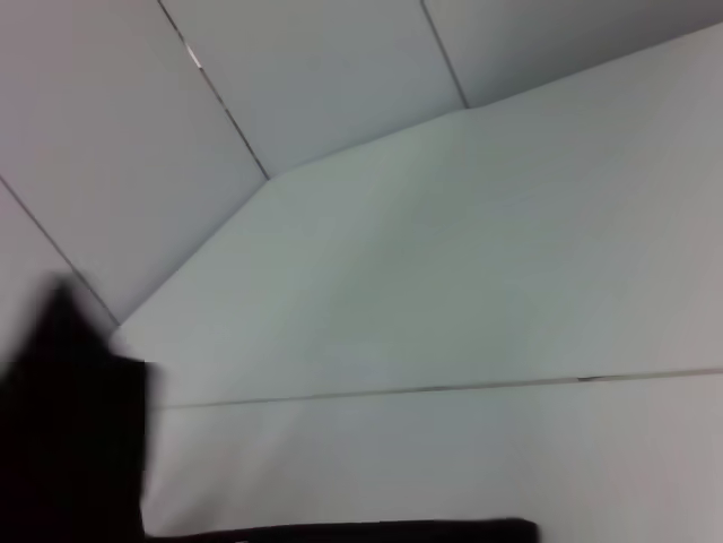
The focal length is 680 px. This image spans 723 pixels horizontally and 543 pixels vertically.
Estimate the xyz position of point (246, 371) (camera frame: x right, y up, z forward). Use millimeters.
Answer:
(-117, -93, 656)

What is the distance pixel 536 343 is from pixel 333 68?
0.69 m

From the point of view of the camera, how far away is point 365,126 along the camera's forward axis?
1.08 meters

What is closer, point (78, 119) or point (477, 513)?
point (477, 513)

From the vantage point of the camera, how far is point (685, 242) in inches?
19.24

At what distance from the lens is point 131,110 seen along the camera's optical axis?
1.02 metres

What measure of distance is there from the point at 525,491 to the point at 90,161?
81.1 cm

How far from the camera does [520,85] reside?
944mm

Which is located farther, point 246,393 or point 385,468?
point 246,393

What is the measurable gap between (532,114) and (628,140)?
20.5 cm

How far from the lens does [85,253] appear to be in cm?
95.8

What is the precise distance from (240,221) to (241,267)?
0.21 meters

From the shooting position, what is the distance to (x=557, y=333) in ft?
1.55

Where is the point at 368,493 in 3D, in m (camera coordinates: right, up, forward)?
(0.000, -0.138, 0.432)

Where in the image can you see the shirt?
(73, 430)

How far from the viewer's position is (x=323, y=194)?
1011 millimetres

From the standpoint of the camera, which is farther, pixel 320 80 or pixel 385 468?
pixel 320 80

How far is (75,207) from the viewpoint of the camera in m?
0.95
